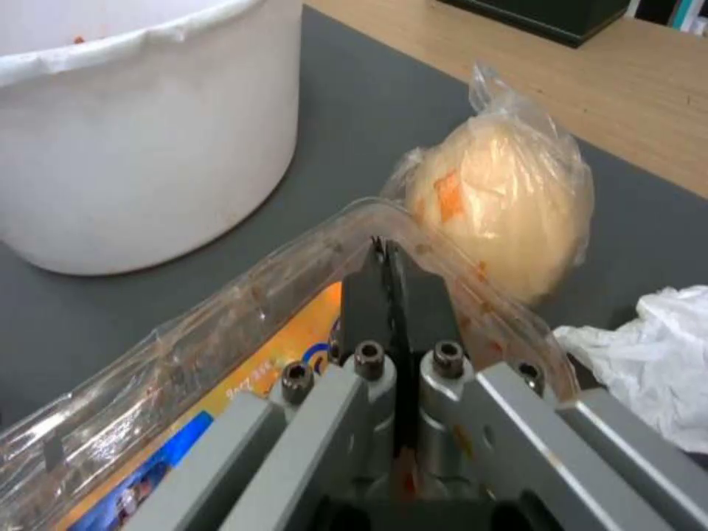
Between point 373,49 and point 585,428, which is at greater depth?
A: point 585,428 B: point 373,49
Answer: B: point 373,49
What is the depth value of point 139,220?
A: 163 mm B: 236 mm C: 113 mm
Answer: A: 163 mm
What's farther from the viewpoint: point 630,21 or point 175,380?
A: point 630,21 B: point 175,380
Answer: A: point 630,21
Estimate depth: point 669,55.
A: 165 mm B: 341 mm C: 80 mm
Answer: B: 341 mm
